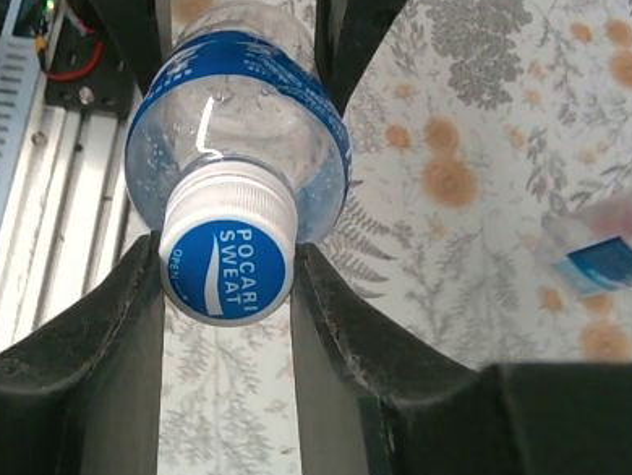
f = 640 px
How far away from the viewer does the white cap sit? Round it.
About 13 centimetres

